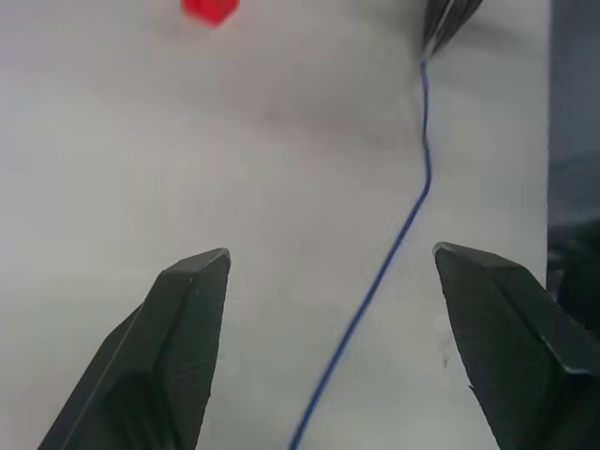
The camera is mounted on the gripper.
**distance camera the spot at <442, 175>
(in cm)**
The spot at <442, 175> sits about 20.6 centimeters away.

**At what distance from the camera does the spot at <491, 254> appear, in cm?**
Estimated at 8.3 centimeters.

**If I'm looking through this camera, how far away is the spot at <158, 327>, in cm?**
Depth: 6.2 centimeters.

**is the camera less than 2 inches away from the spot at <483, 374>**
no

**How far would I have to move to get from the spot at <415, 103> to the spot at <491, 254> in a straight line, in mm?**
roughly 169 millimeters

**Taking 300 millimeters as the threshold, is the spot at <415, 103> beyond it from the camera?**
no

